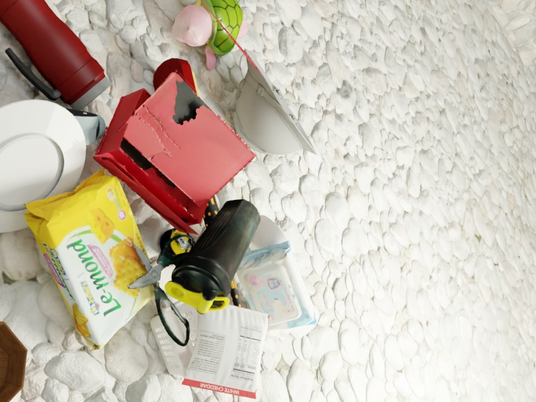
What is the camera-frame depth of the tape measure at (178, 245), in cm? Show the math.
Opposite edges: (173, 228), (173, 264)
Actual span across the line of sight ≈ 6.3 cm
Apparent span = 264 − 228 = 36 px
Focal length ≈ 620 px
Distance = focal length × actual span ÷ apparent span = 620 × 6.3 ÷ 36 = 108.5 cm
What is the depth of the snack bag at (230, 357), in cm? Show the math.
Opposite edges: (234, 305), (217, 391)
Actual span across the line of sight ≈ 14.4 cm
Apparent span = √((234 − 217)² + (391 − 305)²) = 88 px
Distance = focal length × actual span ÷ apparent span = 620 × 14.4 ÷ 88 = 101.5 cm
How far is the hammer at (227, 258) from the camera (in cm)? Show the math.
Opposite edges: (248, 201), (206, 299)
Actual span across the line of sight ≈ 19.5 cm
Apparent span = √((248 − 206)² + (299 − 201)²) = 107 px
Distance = focal length × actual span ÷ apparent span = 620 × 19.5 ÷ 107 = 113.0 cm
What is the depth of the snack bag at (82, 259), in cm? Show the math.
Opposite edges: (40, 199), (106, 344)
Actual span across the line of sight ≈ 24.0 cm
Apparent span = √((106 − 40)² + (344 − 199)²) = 159 px
Distance = focal length × actual span ÷ apparent span = 620 × 24.0 ÷ 159 = 93.6 cm
